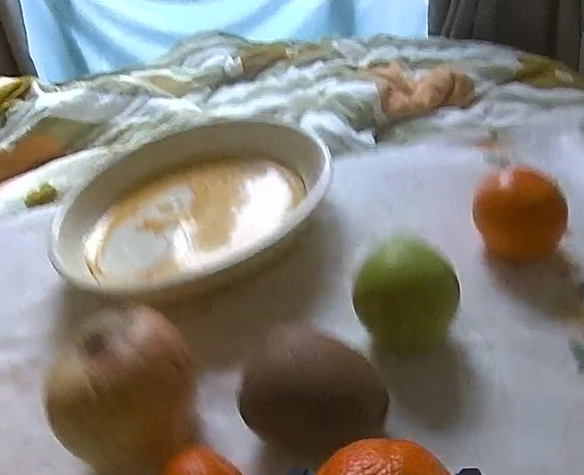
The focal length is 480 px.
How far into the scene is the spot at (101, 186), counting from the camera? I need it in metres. 0.367m
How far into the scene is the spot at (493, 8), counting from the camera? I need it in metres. 1.223m
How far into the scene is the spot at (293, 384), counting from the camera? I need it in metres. 0.182m
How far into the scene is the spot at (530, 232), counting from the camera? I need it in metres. 0.247m
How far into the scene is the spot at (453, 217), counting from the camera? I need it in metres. 0.308m
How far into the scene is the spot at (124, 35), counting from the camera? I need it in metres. 1.482m
